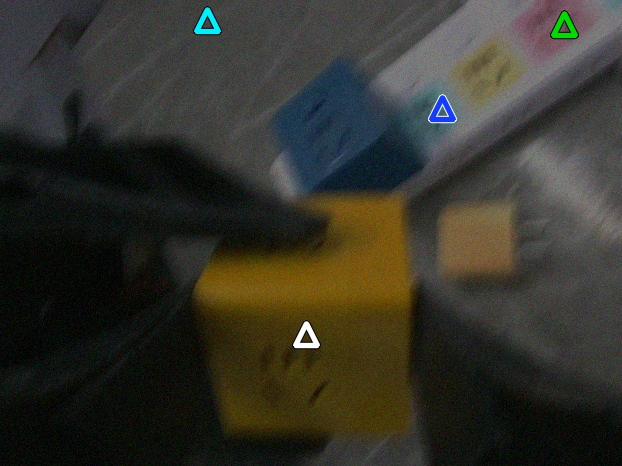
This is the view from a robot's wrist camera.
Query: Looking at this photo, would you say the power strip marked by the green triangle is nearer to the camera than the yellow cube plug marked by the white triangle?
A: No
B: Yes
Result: A
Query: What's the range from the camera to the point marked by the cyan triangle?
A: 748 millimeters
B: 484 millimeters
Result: B
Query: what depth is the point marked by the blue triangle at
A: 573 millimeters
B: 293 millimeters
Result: B
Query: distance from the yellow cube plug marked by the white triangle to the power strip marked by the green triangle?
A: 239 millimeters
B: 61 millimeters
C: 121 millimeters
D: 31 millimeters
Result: A
